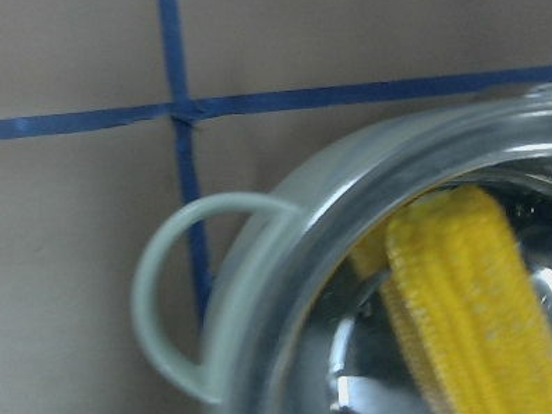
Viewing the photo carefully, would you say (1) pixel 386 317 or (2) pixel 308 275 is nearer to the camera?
(2) pixel 308 275

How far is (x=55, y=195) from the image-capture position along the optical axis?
317 millimetres

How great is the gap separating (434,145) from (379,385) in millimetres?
143

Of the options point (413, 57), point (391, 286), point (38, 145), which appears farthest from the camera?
point (413, 57)

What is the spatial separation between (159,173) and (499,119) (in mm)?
175

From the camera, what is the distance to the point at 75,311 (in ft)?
1.054

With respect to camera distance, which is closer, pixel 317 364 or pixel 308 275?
pixel 308 275

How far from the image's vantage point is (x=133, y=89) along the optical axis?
0.320m

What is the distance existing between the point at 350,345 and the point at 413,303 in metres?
0.051

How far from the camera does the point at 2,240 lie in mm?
315

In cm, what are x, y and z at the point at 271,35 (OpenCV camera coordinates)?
(-0.3, -8.7, 32.7)

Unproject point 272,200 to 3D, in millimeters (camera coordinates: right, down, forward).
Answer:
(-1, -2, 208)

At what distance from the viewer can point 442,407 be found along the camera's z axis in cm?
29.5

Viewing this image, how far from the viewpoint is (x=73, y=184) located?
31.8 cm

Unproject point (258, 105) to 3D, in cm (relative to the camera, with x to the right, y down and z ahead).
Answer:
(-0.9, -5.2, 32.7)

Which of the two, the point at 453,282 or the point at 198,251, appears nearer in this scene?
the point at 453,282

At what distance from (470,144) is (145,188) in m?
0.172

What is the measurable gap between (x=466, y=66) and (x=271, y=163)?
0.114m

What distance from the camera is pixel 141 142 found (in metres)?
0.321

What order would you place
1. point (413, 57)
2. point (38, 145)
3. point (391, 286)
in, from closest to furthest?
point (391, 286) < point (38, 145) < point (413, 57)

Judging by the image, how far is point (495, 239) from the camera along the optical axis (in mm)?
245

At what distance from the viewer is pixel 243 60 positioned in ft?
1.069
